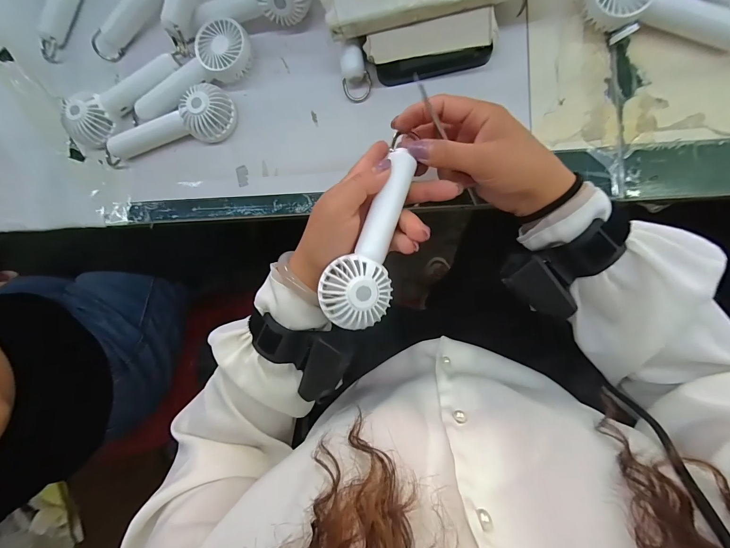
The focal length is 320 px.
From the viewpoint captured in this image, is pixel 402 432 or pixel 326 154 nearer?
pixel 402 432

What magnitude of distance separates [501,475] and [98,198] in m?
0.490

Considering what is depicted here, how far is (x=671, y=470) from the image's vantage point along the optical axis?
0.193 meters

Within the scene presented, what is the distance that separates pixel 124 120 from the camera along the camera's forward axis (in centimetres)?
38.5

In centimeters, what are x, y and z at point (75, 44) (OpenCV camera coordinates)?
(-36.2, -28.7, 40.4)

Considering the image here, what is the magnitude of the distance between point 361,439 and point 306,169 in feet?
0.888

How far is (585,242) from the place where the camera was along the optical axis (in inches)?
9.88

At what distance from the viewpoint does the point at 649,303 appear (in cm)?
24.3

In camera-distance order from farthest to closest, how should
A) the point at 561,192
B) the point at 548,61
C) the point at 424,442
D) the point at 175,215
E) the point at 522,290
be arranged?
the point at 175,215, the point at 548,61, the point at 522,290, the point at 561,192, the point at 424,442

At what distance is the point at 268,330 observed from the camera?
277 millimetres

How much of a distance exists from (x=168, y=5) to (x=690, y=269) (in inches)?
20.53

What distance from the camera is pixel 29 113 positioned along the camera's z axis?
1.320 ft

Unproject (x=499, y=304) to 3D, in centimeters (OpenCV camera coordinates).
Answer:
(14.6, 3.4, 35.0)

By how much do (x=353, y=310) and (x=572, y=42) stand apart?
34.3 cm

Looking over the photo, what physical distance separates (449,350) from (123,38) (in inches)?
20.59

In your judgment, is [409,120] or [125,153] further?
[125,153]

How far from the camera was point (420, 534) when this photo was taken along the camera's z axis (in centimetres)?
16.6

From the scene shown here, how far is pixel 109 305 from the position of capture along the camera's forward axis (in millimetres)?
552

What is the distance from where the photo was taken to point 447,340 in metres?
0.343

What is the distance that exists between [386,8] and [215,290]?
0.664 metres

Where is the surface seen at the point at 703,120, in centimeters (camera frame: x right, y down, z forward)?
(31.6, -14.3, 30.1)

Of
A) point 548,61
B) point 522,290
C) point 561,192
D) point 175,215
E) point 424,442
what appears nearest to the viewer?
point 424,442

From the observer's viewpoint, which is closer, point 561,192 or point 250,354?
point 561,192
